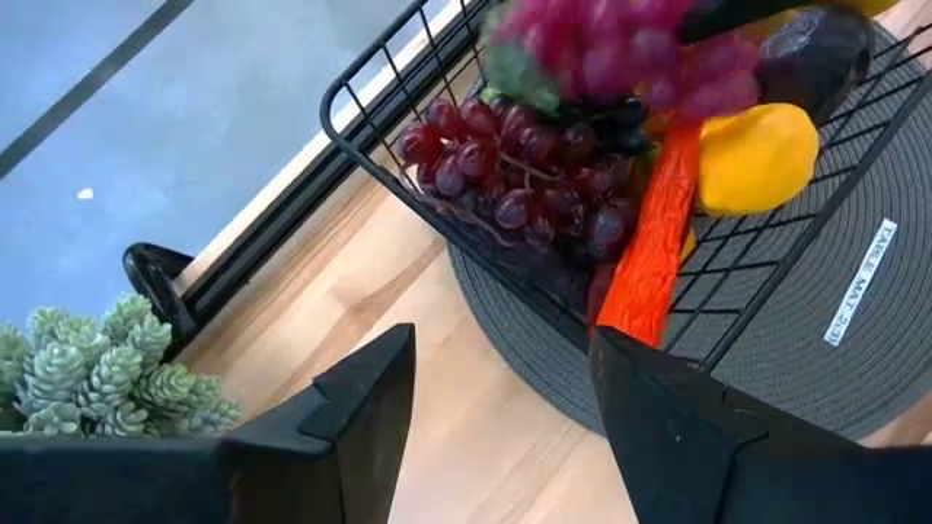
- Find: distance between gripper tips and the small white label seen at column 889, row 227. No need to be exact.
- From the end effector fingertips to the small white label seen at column 889, row 227 it is 34 centimetres.
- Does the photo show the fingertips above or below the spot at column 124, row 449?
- In the photo, the fingertips are above the spot at column 124, row 449.
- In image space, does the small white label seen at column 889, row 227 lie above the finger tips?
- Yes.
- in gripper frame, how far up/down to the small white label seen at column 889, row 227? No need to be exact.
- The gripper's vertical error to the small white label seen at column 889, row 227, expressed in its own frame, is 3 centimetres down.
